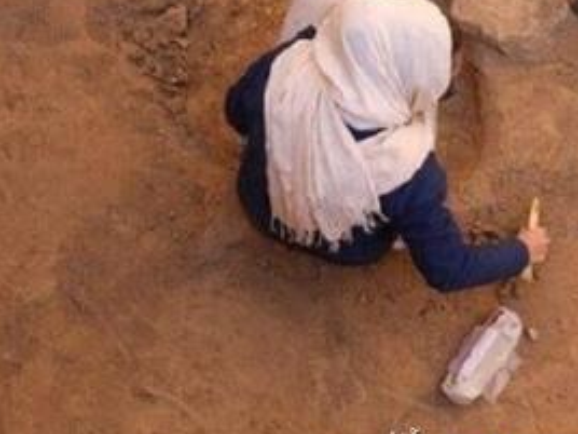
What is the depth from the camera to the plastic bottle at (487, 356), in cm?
311.1
